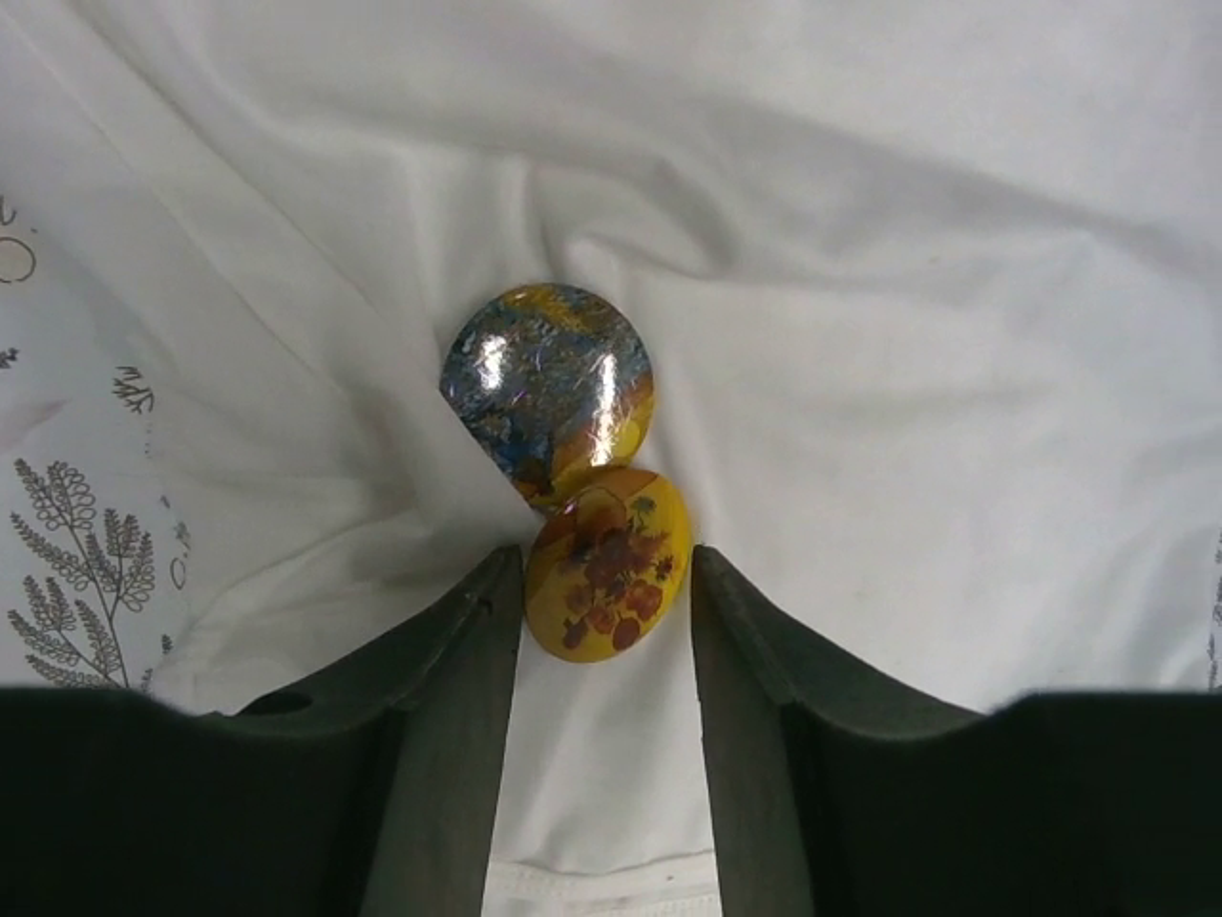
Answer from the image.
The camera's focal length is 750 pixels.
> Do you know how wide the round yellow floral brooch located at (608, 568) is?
4 cm.
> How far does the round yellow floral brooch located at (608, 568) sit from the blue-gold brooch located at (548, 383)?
4 cm.
